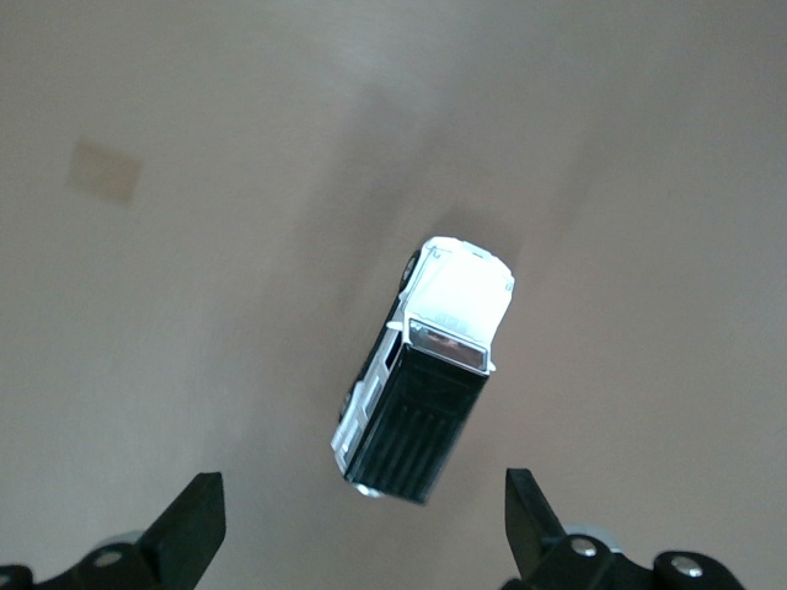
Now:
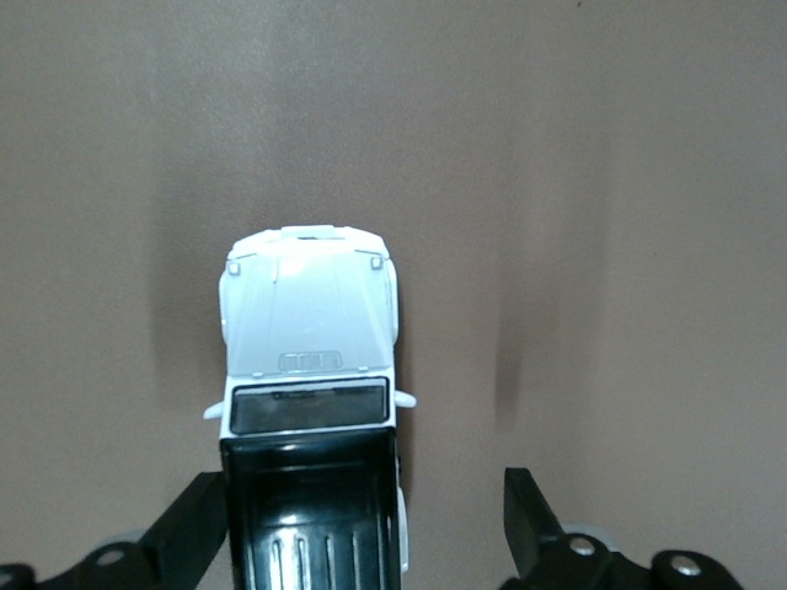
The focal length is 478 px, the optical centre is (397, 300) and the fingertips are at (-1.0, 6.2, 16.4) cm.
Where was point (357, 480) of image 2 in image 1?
[458, 395]
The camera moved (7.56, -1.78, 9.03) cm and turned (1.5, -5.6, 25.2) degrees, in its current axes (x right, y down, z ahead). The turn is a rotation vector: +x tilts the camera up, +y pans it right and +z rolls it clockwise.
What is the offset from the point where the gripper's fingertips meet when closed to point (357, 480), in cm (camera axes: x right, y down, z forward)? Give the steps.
Match in image 1: (458, 395)
Lens distortion: small
Without the rotation = (458, 395) rotated by (-1.5, 5.6, -25.2) degrees = (544, 364)
Disparity in x = 544 − 357 = 187 px
Pixels from centre = 544 − 397 = 147 px
Depth = (focal length × move right − pixels from centre × move ahead) ÷ disparity = (478 × 7.56 − 147 × 9.03) ÷ 187 = (3613.68 − 1327.41) ÷ 187 = 2286.27 ÷ 187 = 12.2 cm
Right of the camera = (x − centre x) × depth ÷ focal length = (357 − 397) × 12.2 ÷ 478 = -1.0 cm
Down from the camera = (y − centre y) × depth ÷ focal length = (480 − 300) × 12.2 ÷ 478 = 4.6 cm
From the fingertips = (right, down, depth) − fingertips = (-1.0, 4.6, 12.2) − (-1.0, 6.2, 16.4) = (0.0, -1.6, -4.2) cm
Is that point where the fingertips would close? no
